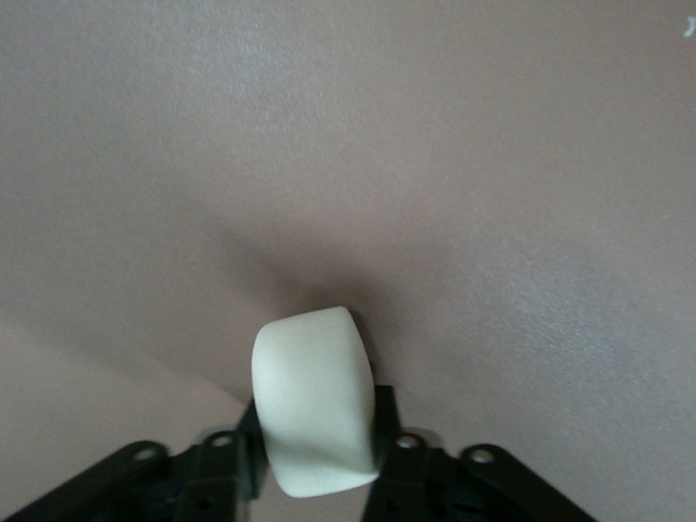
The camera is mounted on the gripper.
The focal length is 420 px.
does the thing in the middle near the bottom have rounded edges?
yes, it does

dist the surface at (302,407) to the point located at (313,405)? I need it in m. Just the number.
0.003

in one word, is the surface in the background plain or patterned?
plain

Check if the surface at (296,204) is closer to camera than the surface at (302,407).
No

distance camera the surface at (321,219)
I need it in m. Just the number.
0.149

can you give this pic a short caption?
white block between black gripper fingers

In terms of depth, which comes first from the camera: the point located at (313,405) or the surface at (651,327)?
point located at (313,405)

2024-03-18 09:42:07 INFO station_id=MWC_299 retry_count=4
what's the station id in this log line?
the station id is MWC_299.

